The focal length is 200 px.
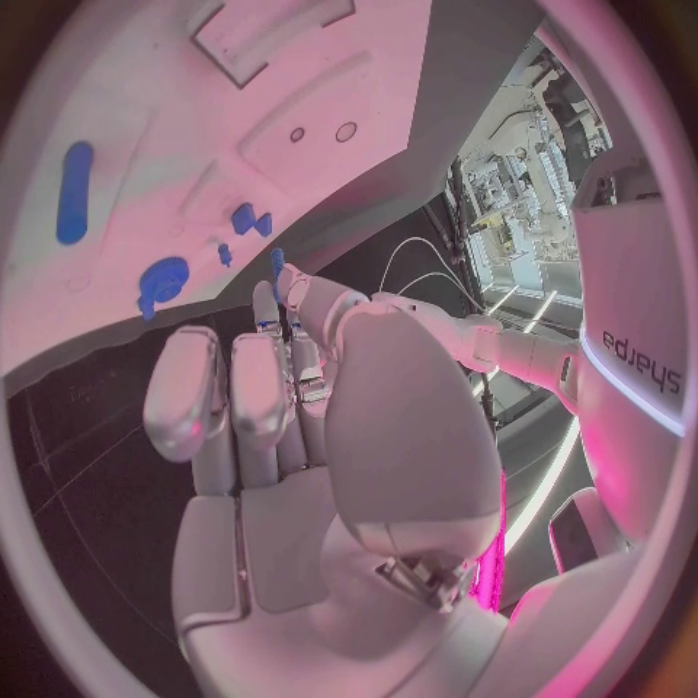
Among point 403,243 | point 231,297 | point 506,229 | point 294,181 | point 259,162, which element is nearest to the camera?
point 259,162

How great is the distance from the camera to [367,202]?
356 mm

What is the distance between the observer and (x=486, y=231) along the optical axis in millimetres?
2711

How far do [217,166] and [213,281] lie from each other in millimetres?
205

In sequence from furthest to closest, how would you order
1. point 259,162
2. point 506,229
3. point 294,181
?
point 506,229 > point 294,181 > point 259,162

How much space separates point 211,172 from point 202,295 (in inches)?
9.48

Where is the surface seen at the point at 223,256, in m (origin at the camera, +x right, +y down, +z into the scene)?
(-0.135, -0.083, 0.190)

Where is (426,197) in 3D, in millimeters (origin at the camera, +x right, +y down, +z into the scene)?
(258, -368, 496)

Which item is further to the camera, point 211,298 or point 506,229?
point 506,229

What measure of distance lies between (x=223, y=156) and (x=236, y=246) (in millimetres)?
136

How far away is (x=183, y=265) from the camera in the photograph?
0.562 feet

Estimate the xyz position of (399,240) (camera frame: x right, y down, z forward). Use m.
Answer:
(0.200, -0.302, 0.630)

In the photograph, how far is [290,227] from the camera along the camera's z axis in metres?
0.28

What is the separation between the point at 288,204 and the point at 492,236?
13.074 feet

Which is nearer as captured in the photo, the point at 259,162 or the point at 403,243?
the point at 259,162

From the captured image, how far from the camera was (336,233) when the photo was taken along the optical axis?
448mm

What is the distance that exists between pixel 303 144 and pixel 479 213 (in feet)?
11.30

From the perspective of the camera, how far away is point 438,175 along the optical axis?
0.36 metres

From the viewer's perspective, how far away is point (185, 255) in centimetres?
16.9

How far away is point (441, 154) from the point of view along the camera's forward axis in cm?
26.7

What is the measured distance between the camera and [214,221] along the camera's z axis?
15.7 cm

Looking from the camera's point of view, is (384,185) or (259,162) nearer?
(259,162)

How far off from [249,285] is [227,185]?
31.2 centimetres
